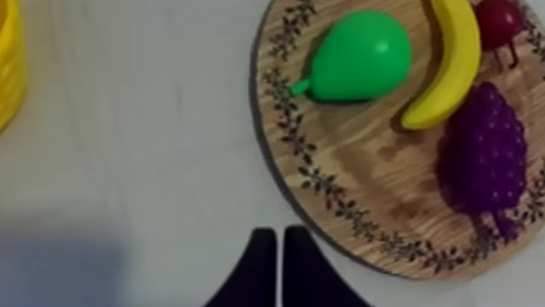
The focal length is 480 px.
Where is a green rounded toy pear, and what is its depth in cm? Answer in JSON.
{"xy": [362, 63], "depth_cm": 35.4}
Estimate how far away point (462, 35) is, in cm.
39.4
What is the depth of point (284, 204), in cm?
37.8
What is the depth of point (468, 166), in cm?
36.5
